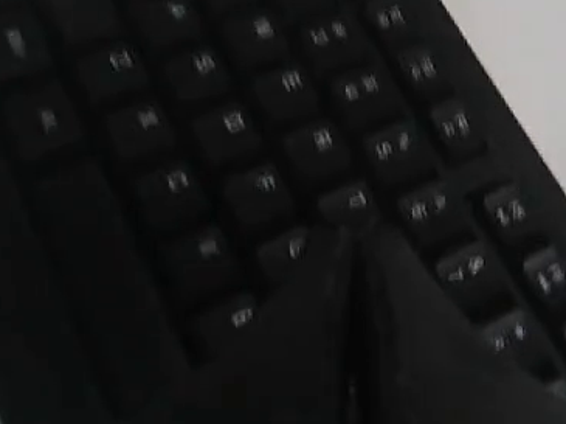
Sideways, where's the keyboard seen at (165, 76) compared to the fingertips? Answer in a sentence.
The lateral offset of the keyboard seen at (165, 76) from the gripper fingertips is 4.8cm to the left.
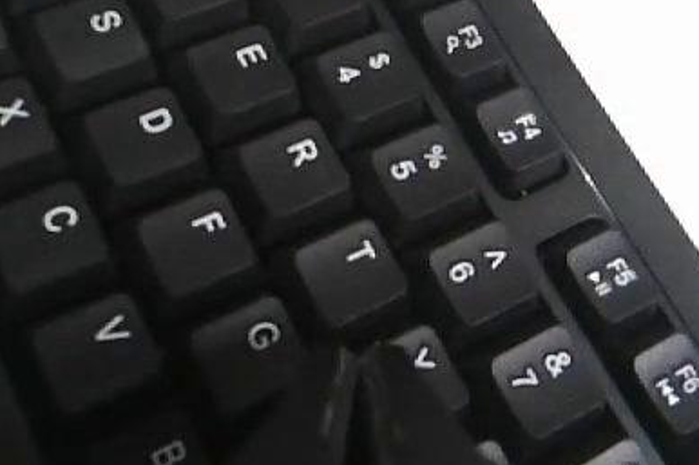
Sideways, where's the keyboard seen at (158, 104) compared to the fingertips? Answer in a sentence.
The lateral offset of the keyboard seen at (158, 104) from the gripper fingertips is 3.1cm to the left.
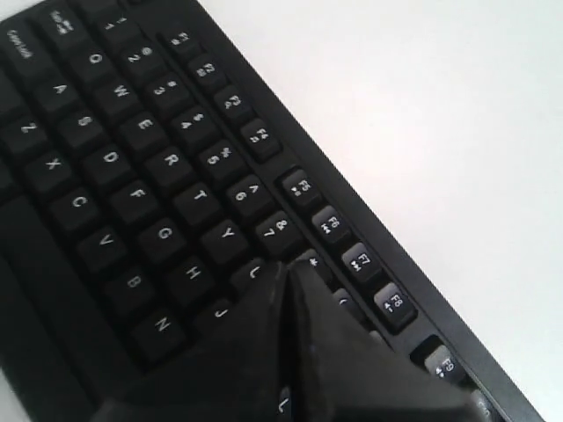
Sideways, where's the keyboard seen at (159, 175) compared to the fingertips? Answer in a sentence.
The lateral offset of the keyboard seen at (159, 175) from the gripper fingertips is 4.9cm to the left.
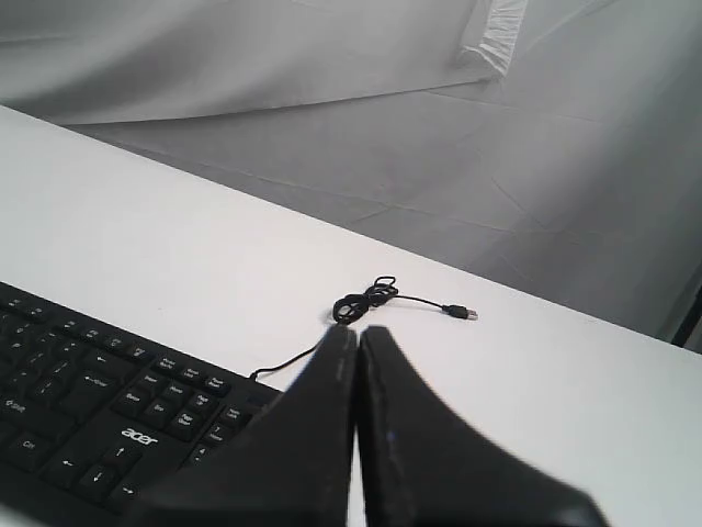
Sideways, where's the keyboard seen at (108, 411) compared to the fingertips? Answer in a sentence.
The lateral offset of the keyboard seen at (108, 411) from the gripper fingertips is 15.3cm to the left.
